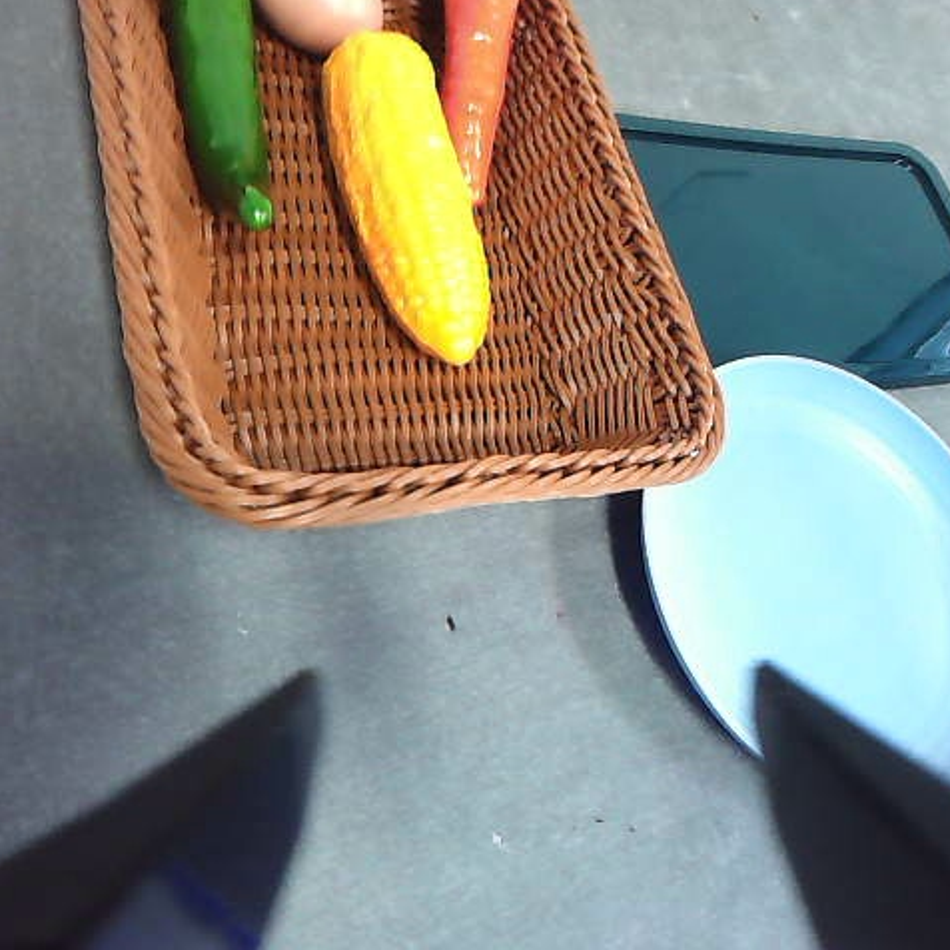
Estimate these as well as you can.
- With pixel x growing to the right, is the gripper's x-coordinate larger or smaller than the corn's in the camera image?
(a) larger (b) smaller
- (a)
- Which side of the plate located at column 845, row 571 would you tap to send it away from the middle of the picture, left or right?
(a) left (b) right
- (a)
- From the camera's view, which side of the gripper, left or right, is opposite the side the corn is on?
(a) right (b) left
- (a)
